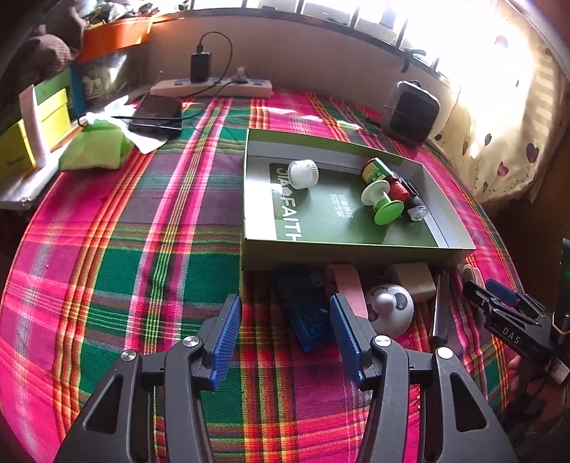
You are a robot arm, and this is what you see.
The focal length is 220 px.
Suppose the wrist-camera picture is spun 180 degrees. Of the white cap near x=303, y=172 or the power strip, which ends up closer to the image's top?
the white cap
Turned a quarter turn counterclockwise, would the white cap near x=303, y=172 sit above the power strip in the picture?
yes
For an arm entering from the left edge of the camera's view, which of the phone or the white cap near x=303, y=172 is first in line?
the phone
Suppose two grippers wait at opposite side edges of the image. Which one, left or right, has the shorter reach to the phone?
left
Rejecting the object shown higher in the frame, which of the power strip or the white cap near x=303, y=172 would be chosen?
the white cap
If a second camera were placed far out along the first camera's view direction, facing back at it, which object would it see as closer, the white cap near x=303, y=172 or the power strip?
the power strip
